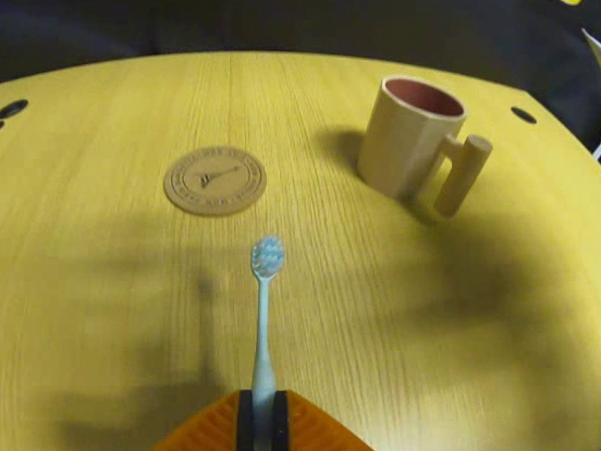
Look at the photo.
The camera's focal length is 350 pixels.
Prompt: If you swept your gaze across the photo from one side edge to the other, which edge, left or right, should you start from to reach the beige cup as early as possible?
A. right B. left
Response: A. right

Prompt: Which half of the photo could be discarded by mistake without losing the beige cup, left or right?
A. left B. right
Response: A. left

